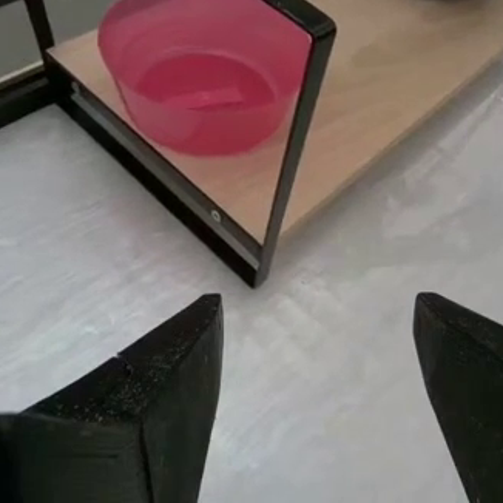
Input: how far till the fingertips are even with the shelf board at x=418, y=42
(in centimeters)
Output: approx. 31.9 centimeters
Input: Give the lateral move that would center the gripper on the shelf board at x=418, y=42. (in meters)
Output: right by 0.101 meters
